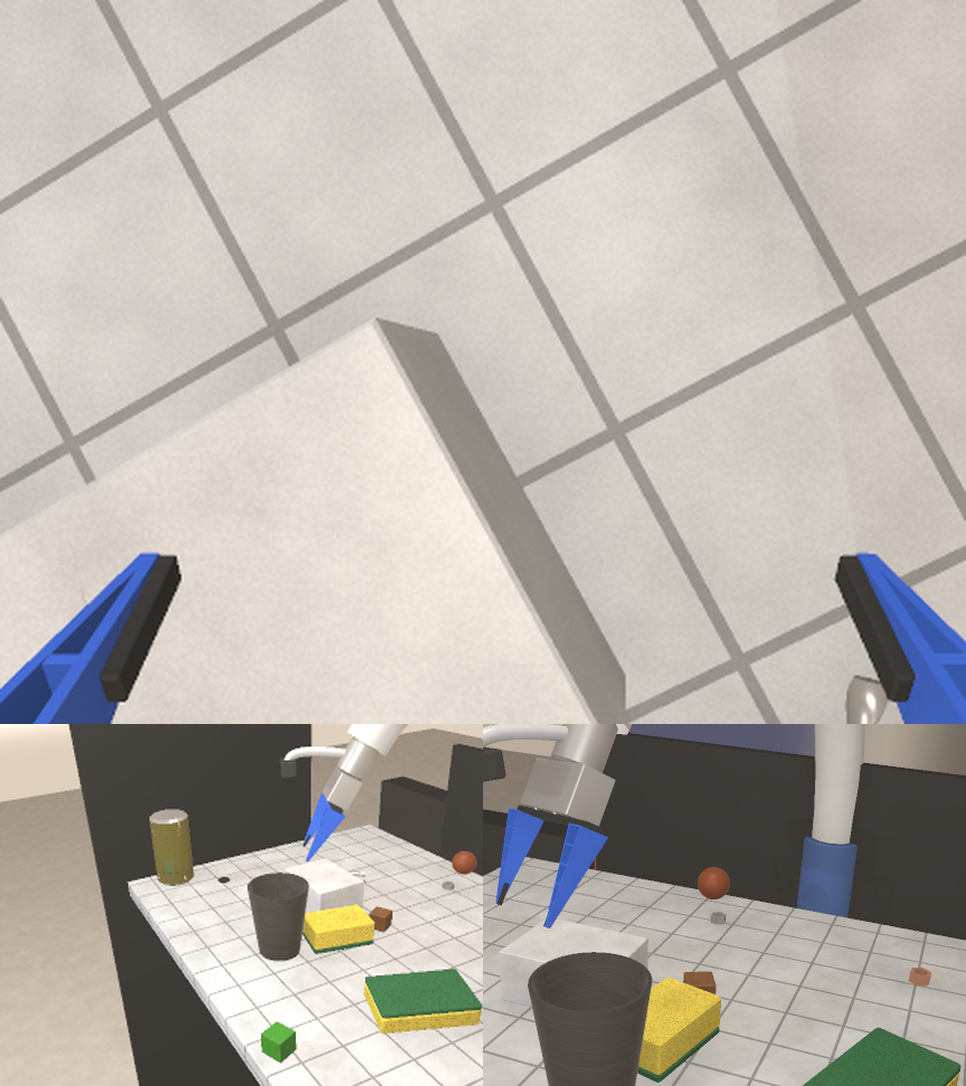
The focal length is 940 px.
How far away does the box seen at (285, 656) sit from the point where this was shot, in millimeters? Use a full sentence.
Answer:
In this image, the depth of the box seen at (285, 656) is roughly 146 mm.
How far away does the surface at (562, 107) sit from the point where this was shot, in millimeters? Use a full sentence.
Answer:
In this image, the depth of the surface at (562, 107) is roughly 191 mm.
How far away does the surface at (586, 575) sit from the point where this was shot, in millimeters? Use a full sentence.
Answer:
In this image, the depth of the surface at (586, 575) is roughly 188 mm.
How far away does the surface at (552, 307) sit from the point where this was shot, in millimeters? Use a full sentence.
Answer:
In this image, the depth of the surface at (552, 307) is roughly 191 mm.
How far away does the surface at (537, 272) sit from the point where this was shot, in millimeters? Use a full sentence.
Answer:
In this image, the depth of the surface at (537, 272) is roughly 191 mm.
